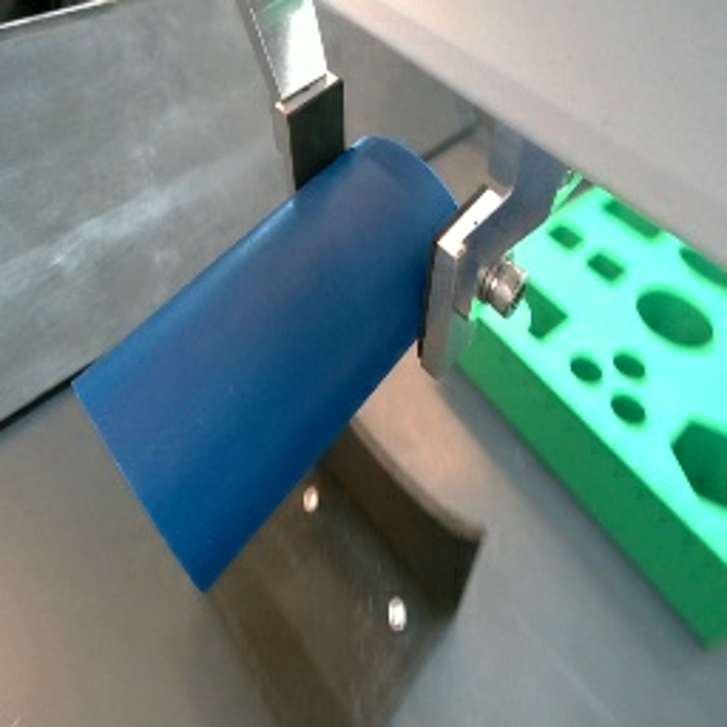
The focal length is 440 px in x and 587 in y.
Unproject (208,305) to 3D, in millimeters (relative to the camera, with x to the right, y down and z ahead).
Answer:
(-40, -12, 121)

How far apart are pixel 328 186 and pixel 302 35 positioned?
0.04 m

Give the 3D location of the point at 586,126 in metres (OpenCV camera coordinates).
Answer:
(0.032, -0.025, 0.061)

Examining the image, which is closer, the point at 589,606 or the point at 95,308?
the point at 589,606

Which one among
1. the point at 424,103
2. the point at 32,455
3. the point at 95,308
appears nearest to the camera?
the point at 32,455

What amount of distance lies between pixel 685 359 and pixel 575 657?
175 millimetres

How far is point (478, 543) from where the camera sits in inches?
8.30

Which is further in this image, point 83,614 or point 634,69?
point 83,614

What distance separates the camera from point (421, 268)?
139 millimetres

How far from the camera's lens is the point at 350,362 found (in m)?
0.13

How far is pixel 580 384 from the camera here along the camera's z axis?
0.953ft

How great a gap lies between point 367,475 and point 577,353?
0.534 ft

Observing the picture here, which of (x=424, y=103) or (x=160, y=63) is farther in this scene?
(x=424, y=103)

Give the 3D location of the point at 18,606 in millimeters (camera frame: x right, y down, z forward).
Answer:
(-198, 107, 258)

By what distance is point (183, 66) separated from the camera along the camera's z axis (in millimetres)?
408

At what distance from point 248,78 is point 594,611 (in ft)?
1.47

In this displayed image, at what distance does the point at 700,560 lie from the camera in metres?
0.24

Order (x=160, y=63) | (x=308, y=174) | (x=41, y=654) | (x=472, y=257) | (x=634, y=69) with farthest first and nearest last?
1. (x=160, y=63)
2. (x=41, y=654)
3. (x=308, y=174)
4. (x=472, y=257)
5. (x=634, y=69)

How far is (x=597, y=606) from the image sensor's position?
264 millimetres

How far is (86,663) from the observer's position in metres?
0.24

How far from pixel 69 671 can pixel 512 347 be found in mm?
306

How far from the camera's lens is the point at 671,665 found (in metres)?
0.25

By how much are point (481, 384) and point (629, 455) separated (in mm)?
111
